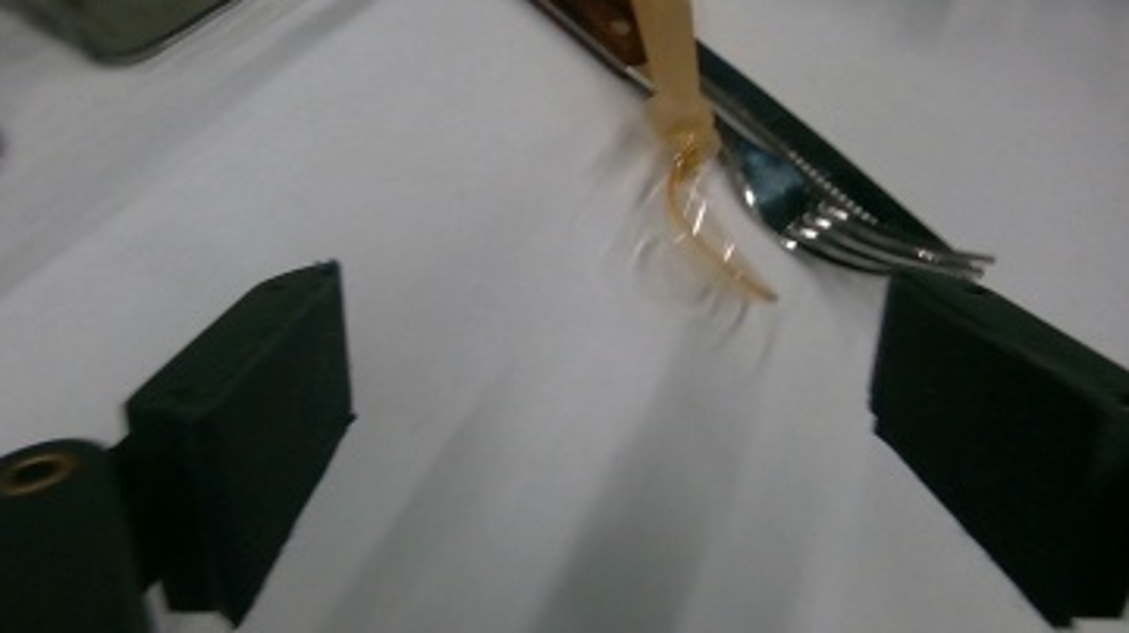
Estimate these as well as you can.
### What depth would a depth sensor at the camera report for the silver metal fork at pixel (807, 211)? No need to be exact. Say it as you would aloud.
Seven inches.

